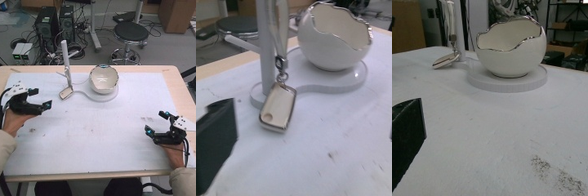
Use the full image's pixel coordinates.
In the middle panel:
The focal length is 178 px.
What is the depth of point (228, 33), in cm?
102.6
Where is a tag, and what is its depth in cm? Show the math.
Location: (278, 107)
Opposite edges: (264, 102), (291, 112)
Size in the image = sqrt((291 - 264)^2 + (112 - 102)^2) = 29 px
Physical size ≈ 3.9 cm
Depth = focal length * physical size / size in the image = 178 * 3.9 / 29 = 23.9 cm
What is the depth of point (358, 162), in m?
0.21
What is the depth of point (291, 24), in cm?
251.8
